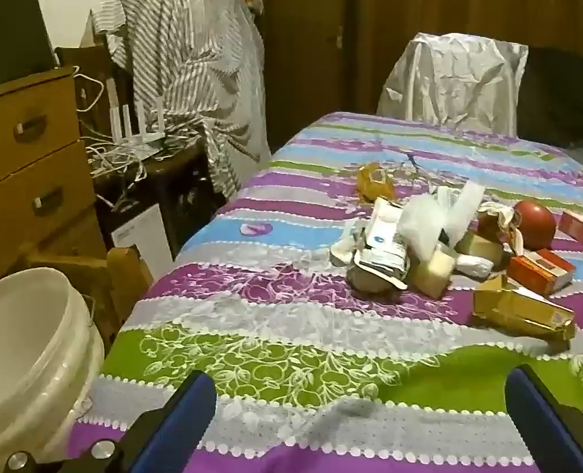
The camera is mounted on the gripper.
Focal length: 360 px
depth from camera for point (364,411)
About 20.4 centimetres from the camera.
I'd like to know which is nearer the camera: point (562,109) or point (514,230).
Point (514,230) is in front.
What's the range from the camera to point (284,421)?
Around 20.4 centimetres.
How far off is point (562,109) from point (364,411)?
I'd say 195.6 centimetres.
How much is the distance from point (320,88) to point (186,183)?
Around 171.0 centimetres.
